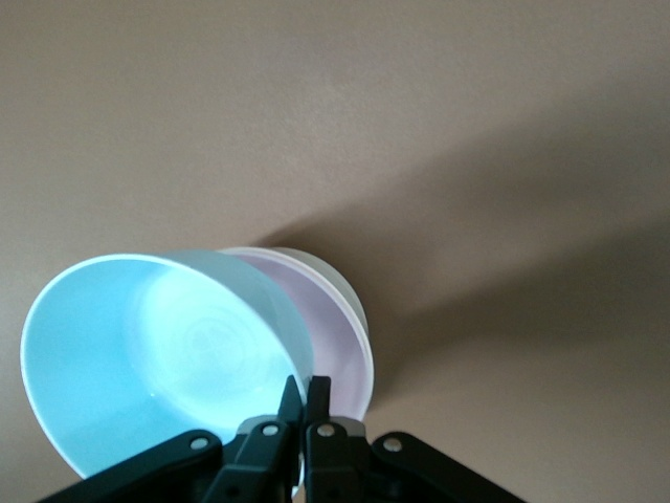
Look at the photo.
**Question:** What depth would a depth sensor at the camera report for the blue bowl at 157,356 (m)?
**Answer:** 0.192

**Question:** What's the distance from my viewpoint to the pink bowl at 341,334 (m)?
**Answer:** 0.226

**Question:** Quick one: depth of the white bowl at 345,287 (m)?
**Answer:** 0.225

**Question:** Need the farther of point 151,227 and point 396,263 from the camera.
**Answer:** point 151,227

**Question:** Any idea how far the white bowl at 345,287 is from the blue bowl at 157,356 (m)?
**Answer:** 0.101

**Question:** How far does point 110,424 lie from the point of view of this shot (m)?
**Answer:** 0.174

